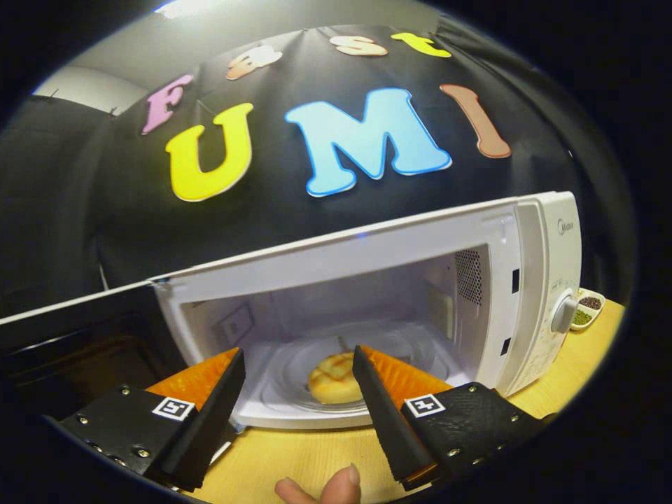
How far into the scene is pixel (278, 113), counting from the camera? A rough figure will do. Reply in plain English.
Depth: 48 cm.
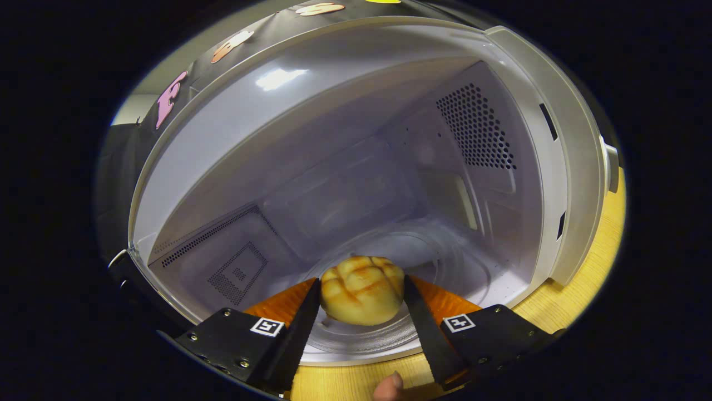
How far into the scene is pixel (366, 279), counting from the camera? A rough figure will do. Reply in plain English.
Depth: 12 cm.
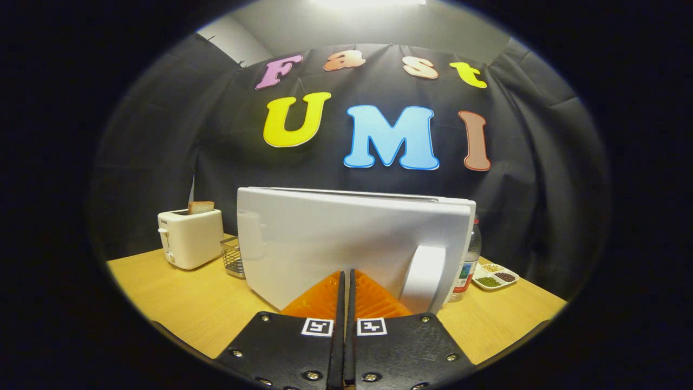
How far into the scene is the white microwave @ (347, 238), counting from the camera? A rough figure will do. Reply in plain English.
Depth: 15 cm.
